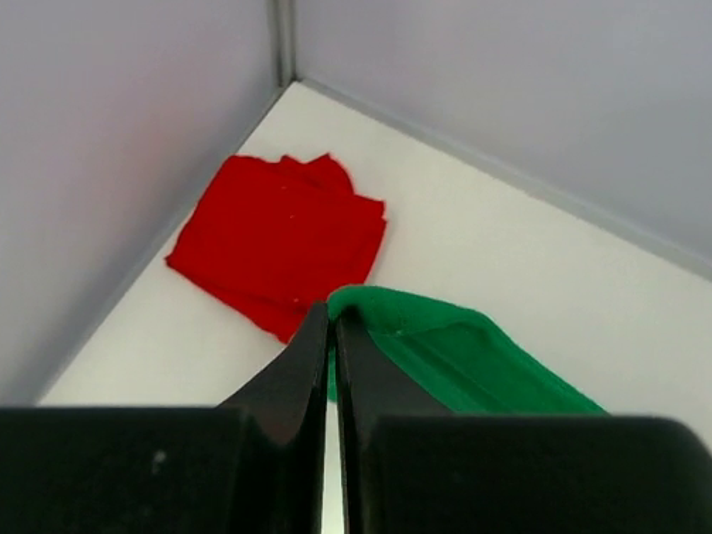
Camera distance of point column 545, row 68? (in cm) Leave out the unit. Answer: 60.2
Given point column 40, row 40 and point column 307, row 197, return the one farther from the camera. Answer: point column 307, row 197
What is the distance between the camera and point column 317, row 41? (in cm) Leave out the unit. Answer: 73.5
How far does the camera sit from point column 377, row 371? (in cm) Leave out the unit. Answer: 9.7
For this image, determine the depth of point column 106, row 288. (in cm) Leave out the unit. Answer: 64.3
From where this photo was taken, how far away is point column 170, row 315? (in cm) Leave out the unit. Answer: 64.4
